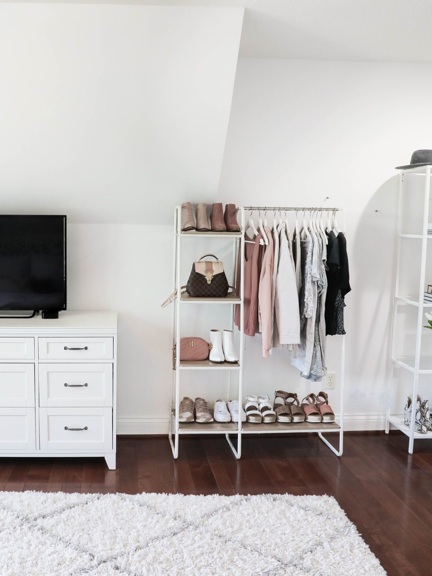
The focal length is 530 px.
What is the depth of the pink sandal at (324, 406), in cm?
309.8
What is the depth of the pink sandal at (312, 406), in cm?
308.4
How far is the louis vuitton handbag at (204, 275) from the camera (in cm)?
291.2
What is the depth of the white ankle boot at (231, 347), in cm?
302.9
